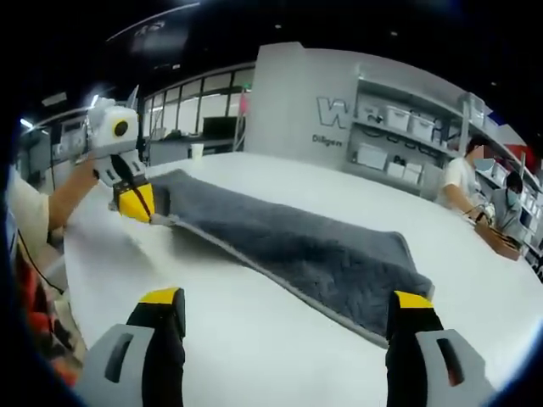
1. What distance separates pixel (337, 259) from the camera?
24 centimetres
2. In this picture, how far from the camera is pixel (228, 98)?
340 centimetres
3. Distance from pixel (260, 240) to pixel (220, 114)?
435 centimetres
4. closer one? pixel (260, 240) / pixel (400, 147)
pixel (260, 240)
